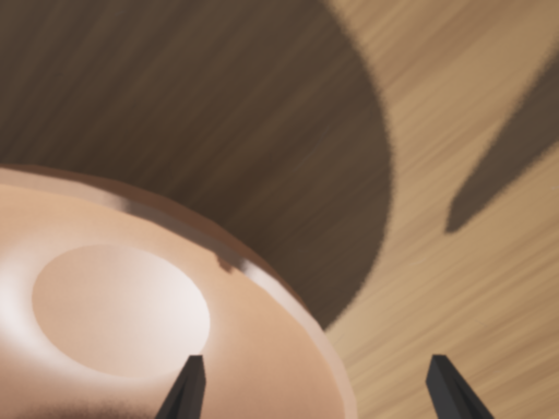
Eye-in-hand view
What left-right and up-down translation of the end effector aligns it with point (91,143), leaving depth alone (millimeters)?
Left: 66 millimetres, then up: 54 millimetres.
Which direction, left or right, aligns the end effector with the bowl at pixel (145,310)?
Left.
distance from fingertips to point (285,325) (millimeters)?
About 15 millimetres.
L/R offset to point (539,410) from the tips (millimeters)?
Right: 104 millimetres.
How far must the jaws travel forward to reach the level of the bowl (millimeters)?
About 31 millimetres.
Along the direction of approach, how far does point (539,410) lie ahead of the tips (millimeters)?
About 34 millimetres.
